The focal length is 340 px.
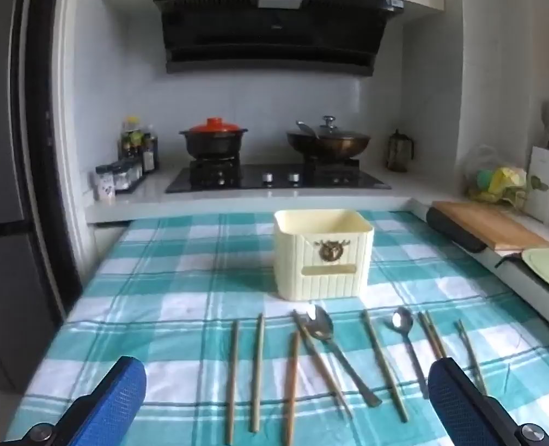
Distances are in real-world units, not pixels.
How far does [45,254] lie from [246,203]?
2.174 ft

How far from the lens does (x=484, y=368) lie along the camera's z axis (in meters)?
0.387

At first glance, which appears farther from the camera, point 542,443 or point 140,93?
point 140,93

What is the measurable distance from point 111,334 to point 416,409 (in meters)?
0.458

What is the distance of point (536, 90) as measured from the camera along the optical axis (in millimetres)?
859

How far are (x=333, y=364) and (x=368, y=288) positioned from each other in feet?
0.735

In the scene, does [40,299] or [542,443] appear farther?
[40,299]

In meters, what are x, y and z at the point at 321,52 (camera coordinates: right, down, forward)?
(0.189, -0.732, 1.296)

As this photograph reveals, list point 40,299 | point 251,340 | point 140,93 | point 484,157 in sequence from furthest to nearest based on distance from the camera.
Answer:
point 140,93
point 484,157
point 40,299
point 251,340

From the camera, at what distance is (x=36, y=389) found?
336 mm

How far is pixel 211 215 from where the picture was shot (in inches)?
38.37

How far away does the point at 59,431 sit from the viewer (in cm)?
5.9

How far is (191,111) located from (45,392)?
4.268 feet

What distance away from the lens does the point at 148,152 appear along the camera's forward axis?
52.60 inches

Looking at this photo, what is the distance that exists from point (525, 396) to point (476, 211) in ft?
2.132

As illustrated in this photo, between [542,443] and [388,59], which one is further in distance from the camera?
[388,59]

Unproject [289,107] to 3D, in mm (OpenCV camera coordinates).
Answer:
(64, -528, 1465)

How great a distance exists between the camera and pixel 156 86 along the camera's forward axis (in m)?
1.356

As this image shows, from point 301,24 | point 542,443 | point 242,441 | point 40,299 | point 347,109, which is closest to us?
point 542,443

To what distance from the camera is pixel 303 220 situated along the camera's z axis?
651 mm

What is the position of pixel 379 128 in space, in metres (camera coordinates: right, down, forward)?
(0.499, -0.465, 1.532)

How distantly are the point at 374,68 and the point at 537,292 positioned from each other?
128.2cm

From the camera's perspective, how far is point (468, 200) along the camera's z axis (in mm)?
1053
